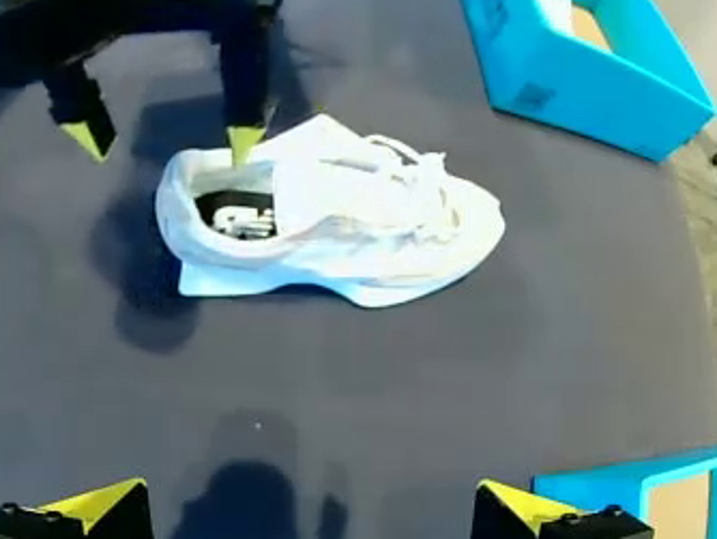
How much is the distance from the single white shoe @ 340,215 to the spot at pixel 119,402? 22.7 cm.
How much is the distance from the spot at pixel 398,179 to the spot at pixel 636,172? 42.5 cm.
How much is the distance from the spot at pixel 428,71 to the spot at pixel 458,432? 40.7 cm.
